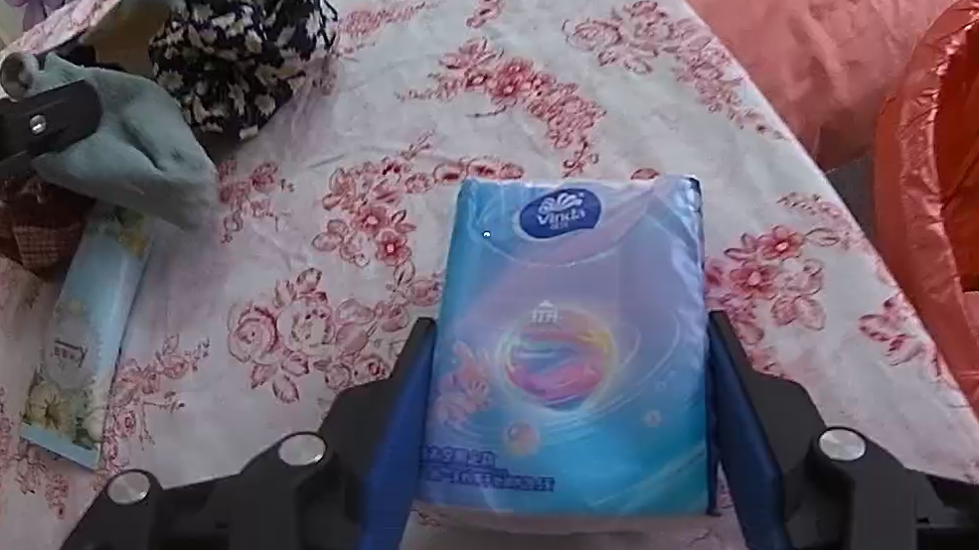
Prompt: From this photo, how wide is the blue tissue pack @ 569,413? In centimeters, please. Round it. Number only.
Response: 5

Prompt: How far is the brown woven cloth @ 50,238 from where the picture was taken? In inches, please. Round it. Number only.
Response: 6

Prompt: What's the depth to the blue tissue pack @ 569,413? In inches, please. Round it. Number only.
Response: 4

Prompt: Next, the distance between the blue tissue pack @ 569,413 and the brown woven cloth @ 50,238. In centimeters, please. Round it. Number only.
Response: 19

